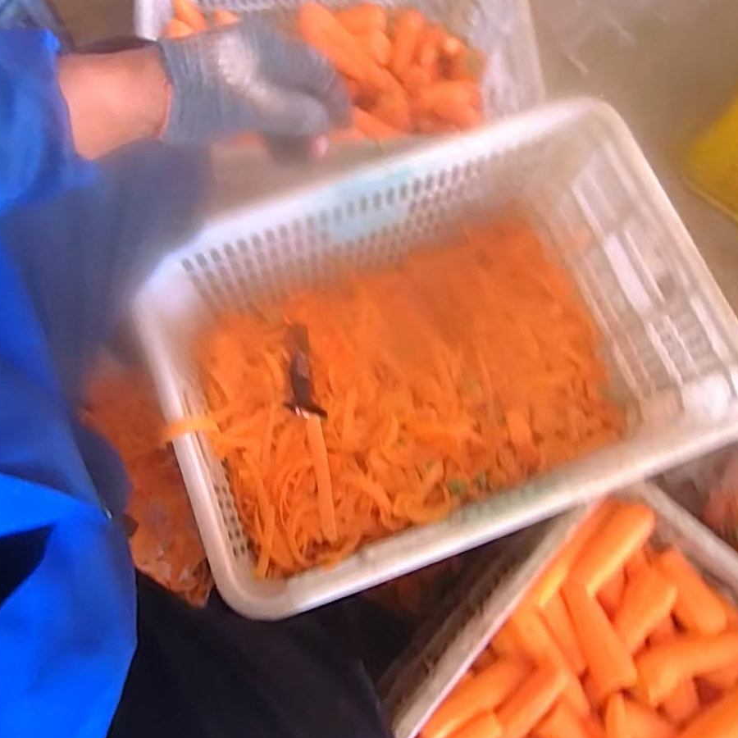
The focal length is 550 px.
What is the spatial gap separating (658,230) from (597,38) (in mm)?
687

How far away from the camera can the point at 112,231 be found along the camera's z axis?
0.510 meters

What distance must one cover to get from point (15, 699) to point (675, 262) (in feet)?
2.379

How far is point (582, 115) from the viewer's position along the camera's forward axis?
69.1 centimetres

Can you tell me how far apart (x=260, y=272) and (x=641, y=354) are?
21.04 inches

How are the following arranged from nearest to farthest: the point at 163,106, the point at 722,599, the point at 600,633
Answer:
1. the point at 163,106
2. the point at 600,633
3. the point at 722,599

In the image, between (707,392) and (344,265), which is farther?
(344,265)

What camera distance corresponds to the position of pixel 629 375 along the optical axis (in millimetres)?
830

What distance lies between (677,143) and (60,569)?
125.4 cm

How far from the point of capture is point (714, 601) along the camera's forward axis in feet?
2.122

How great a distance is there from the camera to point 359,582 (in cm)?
53.5

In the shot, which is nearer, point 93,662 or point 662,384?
point 93,662

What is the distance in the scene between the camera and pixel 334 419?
743 millimetres

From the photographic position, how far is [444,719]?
22.42 inches

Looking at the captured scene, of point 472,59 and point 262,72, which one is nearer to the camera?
point 262,72

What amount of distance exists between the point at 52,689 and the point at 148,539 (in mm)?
563

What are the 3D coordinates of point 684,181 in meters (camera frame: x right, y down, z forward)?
(0.578, -0.346, 1.068)

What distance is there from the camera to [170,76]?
0.350 metres

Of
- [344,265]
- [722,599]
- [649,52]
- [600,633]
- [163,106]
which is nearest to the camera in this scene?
[163,106]

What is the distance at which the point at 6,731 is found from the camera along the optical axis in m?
0.213

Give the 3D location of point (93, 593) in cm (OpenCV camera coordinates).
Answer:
(-14.4, 11.7, 27.7)

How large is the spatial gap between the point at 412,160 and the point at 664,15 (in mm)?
873

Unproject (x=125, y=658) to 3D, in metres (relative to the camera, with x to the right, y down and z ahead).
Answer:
(-0.139, 0.165, 0.304)
